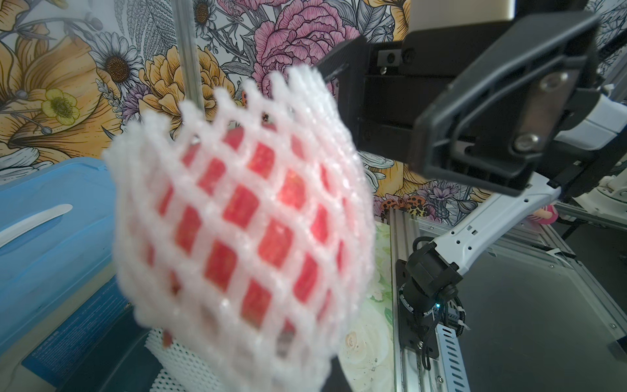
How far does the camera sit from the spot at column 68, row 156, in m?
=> ~0.47 meters
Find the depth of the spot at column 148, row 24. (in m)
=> ~0.56 meters
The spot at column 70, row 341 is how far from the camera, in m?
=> ~0.29 meters
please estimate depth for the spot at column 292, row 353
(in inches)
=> ~3 inches
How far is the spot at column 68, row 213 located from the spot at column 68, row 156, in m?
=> ~0.24 meters
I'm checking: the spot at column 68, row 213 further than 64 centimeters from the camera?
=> no
